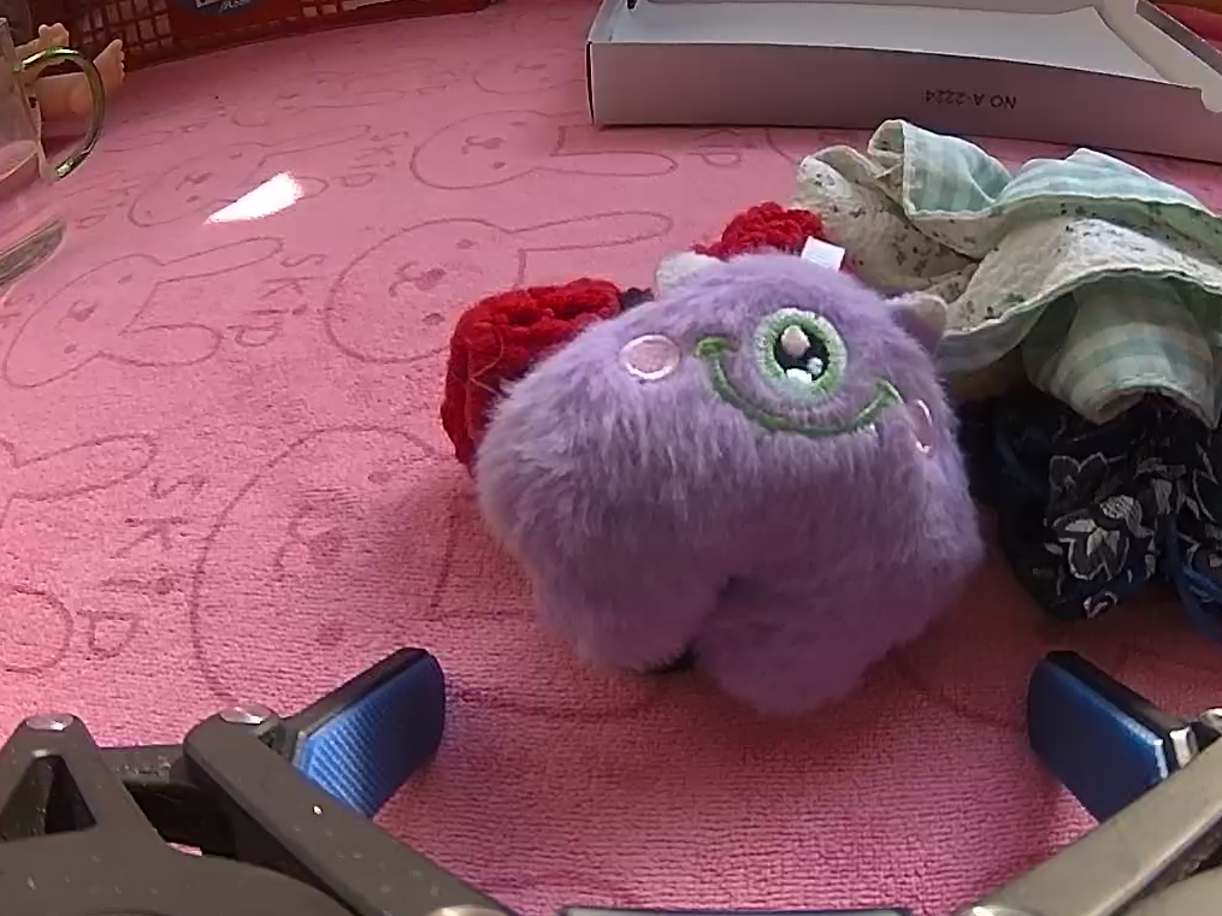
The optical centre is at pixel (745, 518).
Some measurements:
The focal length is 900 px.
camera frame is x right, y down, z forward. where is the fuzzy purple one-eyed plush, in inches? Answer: (0.0, 0.2, 5.0)
